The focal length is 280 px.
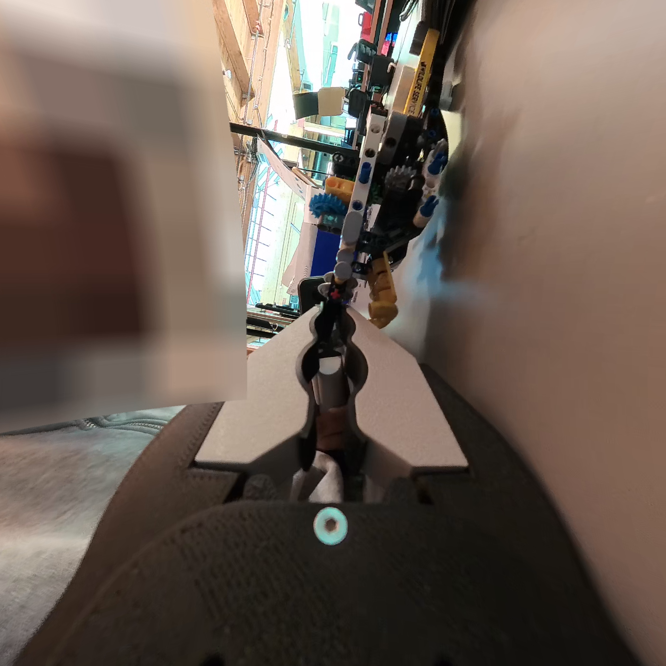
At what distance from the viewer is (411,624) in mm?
40

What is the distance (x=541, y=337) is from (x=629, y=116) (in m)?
0.051

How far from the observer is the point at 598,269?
6.1cm

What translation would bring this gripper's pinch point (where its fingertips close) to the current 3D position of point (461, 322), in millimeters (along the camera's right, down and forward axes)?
(54, 10, -36)

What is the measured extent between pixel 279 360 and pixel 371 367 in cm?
3.1

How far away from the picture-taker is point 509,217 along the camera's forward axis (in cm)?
9.7

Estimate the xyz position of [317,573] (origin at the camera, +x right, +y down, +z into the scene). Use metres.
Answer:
(-0.003, 0.038, 0.044)

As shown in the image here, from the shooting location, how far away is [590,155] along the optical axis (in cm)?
6.9

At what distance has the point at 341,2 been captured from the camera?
460.6 centimetres

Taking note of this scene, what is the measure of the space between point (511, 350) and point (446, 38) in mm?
271

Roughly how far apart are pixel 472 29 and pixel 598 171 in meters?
0.178

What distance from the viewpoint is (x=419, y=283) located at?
7.13 inches

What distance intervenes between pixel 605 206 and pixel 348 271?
85 mm

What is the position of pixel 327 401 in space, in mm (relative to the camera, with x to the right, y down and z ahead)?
(-5, 68, 277)

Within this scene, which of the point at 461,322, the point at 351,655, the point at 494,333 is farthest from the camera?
the point at 461,322

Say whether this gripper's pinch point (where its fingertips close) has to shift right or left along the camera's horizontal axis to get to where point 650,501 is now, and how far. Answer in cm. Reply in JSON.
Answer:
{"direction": "right", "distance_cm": 5.1}

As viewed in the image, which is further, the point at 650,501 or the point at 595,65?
the point at 595,65

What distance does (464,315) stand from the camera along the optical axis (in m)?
0.116

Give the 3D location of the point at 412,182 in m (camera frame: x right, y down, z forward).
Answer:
(0.036, -0.068, 0.127)

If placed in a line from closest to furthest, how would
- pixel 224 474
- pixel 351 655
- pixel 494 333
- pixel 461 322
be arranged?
pixel 351 655 → pixel 224 474 → pixel 494 333 → pixel 461 322

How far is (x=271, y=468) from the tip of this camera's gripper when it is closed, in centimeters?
9.9

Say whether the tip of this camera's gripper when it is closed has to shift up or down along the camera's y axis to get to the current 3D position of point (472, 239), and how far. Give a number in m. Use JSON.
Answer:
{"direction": "up", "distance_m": 0.026}

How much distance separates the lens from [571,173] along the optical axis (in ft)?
0.241

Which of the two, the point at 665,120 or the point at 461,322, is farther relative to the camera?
the point at 461,322

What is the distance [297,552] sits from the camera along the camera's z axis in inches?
1.83

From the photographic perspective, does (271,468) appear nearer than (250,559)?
No

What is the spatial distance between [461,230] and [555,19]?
0.069 metres
